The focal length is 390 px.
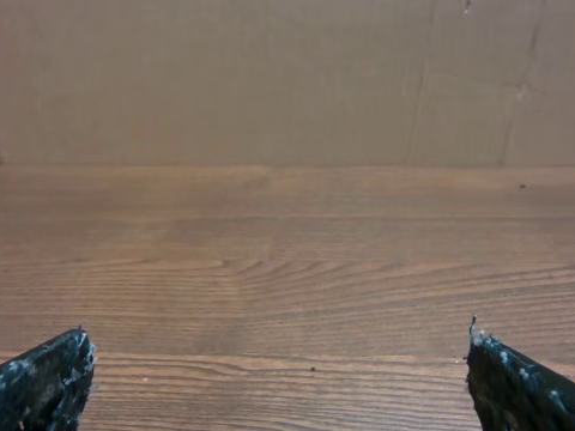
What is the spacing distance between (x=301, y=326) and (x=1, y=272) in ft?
1.033

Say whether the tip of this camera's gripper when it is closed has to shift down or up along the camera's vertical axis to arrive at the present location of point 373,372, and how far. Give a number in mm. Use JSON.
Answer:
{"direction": "down", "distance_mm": 82}

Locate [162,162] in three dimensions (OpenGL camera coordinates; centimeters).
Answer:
(-20.5, 8.7, -63.7)

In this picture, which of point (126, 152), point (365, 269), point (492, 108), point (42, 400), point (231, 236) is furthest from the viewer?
point (126, 152)

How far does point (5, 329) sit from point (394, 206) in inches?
16.91

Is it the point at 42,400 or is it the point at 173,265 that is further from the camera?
the point at 173,265

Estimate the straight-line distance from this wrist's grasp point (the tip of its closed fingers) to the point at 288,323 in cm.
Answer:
24.0

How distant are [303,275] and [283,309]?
0.051m

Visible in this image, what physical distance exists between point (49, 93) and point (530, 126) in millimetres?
733

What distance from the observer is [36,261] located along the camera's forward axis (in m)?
0.409

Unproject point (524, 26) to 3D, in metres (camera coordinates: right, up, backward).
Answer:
(0.320, 0.255, -0.522)

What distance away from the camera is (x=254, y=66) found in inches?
22.03

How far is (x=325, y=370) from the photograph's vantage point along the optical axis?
0.288 m

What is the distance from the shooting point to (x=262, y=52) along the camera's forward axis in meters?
0.550

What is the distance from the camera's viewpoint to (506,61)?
21.37 inches

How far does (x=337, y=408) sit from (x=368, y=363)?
46 millimetres

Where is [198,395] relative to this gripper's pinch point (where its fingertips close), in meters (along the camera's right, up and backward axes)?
(-0.061, -0.093, -0.176)

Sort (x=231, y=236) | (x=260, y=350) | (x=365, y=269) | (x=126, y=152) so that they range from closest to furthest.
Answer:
(x=260, y=350)
(x=365, y=269)
(x=231, y=236)
(x=126, y=152)

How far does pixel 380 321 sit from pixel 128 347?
0.207 m

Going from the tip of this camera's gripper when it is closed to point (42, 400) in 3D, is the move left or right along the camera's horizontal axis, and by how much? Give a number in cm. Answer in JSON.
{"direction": "left", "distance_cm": 4.8}

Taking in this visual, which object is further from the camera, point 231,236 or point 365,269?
point 231,236

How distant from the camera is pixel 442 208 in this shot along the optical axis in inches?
19.52

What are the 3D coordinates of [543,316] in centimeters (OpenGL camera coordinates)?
(21.9, -8.7, -33.1)

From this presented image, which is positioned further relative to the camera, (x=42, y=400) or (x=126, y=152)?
(x=126, y=152)

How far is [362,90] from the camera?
57.0 centimetres

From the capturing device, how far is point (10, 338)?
31.8 centimetres

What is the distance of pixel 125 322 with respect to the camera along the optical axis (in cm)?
33.1
